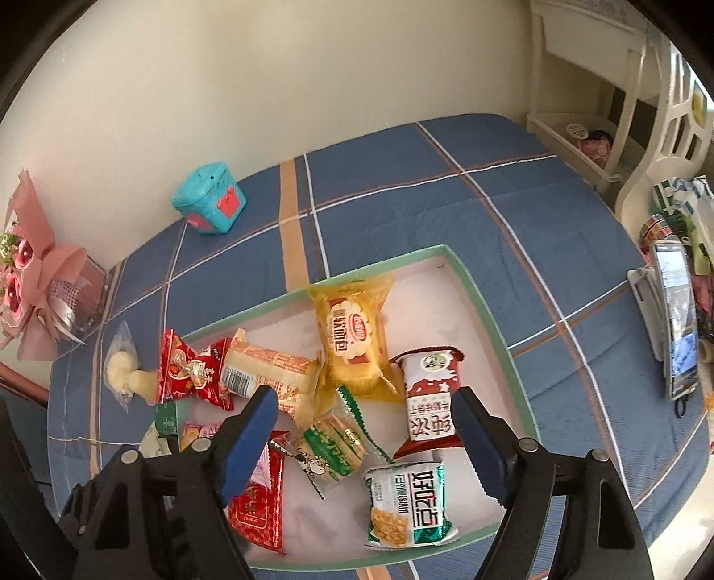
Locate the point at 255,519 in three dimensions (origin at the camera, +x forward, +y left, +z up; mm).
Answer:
(172, 90, -174)

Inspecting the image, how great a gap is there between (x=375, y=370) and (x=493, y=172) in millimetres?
302

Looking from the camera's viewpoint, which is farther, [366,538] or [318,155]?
[318,155]

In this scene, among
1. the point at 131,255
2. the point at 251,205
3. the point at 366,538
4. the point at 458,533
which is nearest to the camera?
the point at 458,533

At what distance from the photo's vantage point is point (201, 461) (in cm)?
6.1

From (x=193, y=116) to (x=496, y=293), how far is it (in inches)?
18.90

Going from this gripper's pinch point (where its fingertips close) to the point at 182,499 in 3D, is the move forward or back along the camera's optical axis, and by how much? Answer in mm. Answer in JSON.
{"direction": "back", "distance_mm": 84}

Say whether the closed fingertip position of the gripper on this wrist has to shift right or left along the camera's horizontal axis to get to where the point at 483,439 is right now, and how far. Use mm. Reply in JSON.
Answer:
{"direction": "right", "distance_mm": 38}

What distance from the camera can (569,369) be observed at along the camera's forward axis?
0.186 metres

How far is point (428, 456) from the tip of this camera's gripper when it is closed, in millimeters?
92

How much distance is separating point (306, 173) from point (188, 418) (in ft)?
1.189

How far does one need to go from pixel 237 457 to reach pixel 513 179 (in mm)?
392

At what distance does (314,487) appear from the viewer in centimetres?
18.6

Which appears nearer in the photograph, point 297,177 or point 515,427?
point 515,427

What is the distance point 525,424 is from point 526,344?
73 mm

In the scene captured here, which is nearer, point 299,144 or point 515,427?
point 515,427

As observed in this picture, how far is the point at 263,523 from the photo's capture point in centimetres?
17.0

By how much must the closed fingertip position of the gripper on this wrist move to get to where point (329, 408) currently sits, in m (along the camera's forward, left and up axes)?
(0.057, 0.024, -0.031)

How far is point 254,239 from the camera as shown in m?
0.324

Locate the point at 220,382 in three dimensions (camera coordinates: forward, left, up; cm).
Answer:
(21.4, 12.4, -6.1)

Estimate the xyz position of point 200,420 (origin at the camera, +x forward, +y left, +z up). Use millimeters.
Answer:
(232, 165, -110)

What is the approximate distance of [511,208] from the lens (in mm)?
268

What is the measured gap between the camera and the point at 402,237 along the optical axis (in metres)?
0.276

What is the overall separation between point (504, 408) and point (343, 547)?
0.566 ft

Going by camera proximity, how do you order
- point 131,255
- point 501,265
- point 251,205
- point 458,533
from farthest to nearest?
1. point 131,255
2. point 251,205
3. point 501,265
4. point 458,533

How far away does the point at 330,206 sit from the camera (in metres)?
0.318

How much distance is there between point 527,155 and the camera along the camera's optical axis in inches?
12.15
